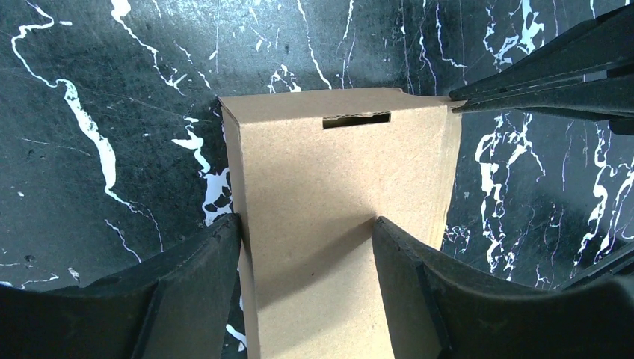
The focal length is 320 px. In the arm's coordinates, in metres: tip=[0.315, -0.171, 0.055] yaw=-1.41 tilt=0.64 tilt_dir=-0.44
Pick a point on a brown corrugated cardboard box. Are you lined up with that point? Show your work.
Brown corrugated cardboard box: at (344, 153)
Where the gripper would land, going straight down: (305, 220)
Gap right in the image ~ 0.010 m
Gap up in the image ~ 0.035 m
Image right, in the arm's axes = (cos(yaw), sin(yaw)) = (cos(-1.41), sin(-1.41)) = (0.160, -0.987)
Image up, in the arm's axes = (-sin(yaw), cos(yaw)) = (0.987, 0.160)
Move = gap right * image right + gap up * image up = 0.010 * (0.160, -0.987) + 0.035 * (0.987, 0.160) = (0.036, -0.004) m
Target = tip + move = (0.315, -0.171) + (0.036, -0.004) = (0.351, -0.175) m
Length of the move = sqrt(0.036**2 + (-0.004)**2) = 0.036 m
Lined up (within 0.02 m)? 0.036 >= 0.02, so no
